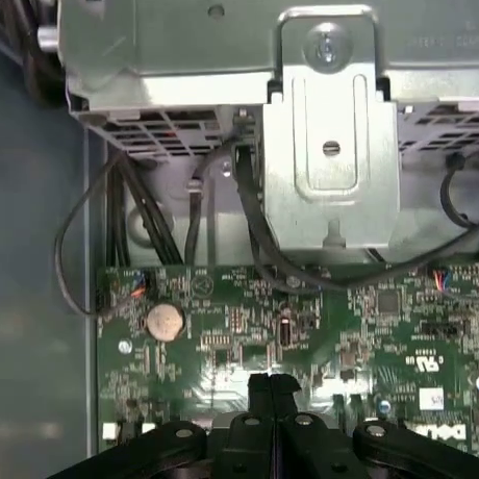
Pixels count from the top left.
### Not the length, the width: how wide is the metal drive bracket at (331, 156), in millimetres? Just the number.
48

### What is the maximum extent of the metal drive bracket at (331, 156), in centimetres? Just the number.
8.8

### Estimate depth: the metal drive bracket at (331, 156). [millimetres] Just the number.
148

